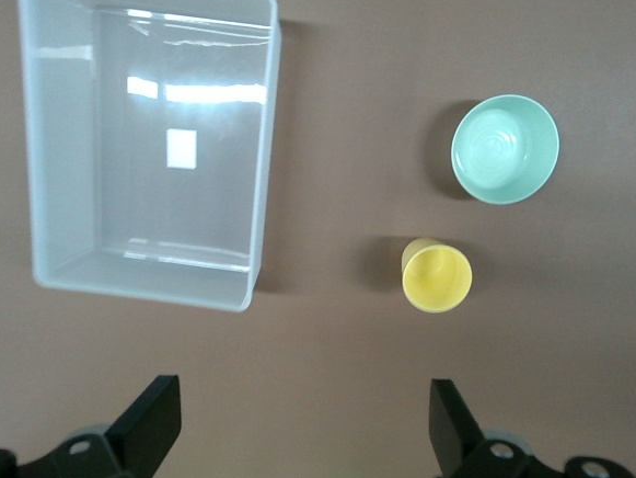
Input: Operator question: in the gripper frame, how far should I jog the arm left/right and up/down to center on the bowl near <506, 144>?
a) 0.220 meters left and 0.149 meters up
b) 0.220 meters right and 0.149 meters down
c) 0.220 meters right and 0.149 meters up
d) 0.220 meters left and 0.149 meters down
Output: c
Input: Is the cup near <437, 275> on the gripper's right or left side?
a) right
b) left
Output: a
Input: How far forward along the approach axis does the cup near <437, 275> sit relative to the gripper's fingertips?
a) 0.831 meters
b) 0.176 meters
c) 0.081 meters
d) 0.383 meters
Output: d
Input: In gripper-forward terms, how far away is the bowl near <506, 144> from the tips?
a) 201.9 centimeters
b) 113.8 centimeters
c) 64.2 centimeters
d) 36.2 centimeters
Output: d
